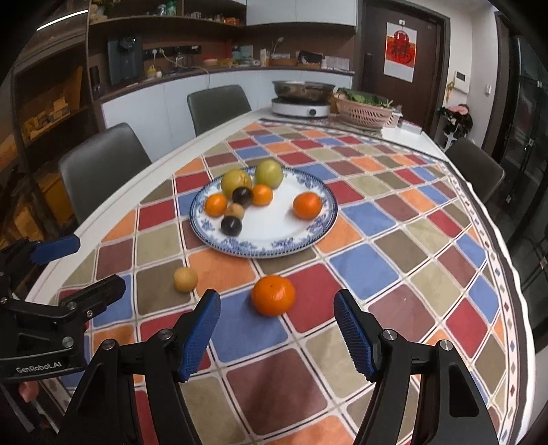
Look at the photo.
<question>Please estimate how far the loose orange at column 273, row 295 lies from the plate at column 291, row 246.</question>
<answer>7.7 centimetres</answer>
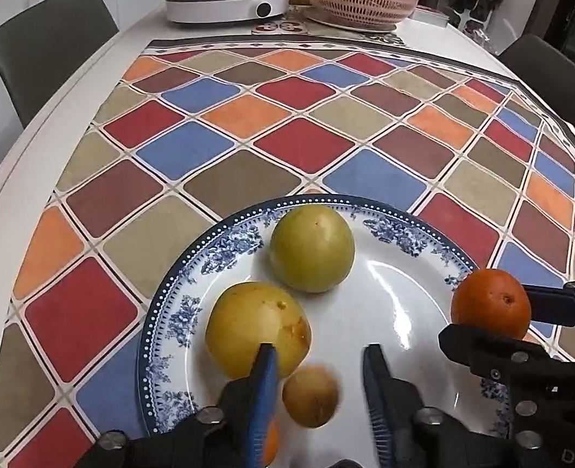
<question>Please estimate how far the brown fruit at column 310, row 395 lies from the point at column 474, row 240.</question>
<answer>19.6 centimetres</answer>
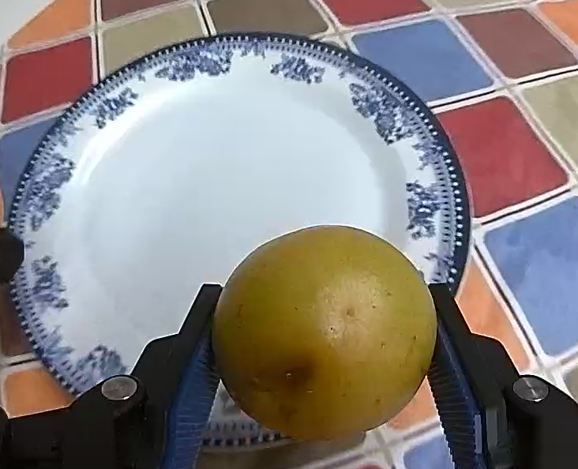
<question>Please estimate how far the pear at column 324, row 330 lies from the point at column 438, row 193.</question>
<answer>14.7 centimetres</answer>
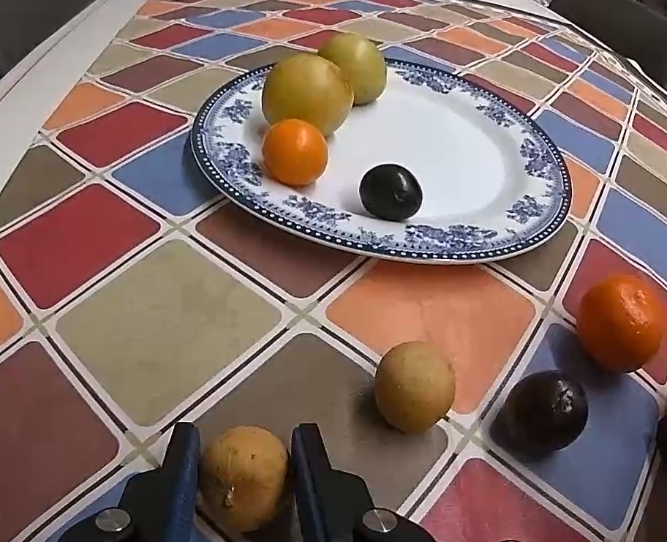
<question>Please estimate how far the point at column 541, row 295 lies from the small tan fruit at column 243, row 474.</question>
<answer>14.9 centimetres</answer>
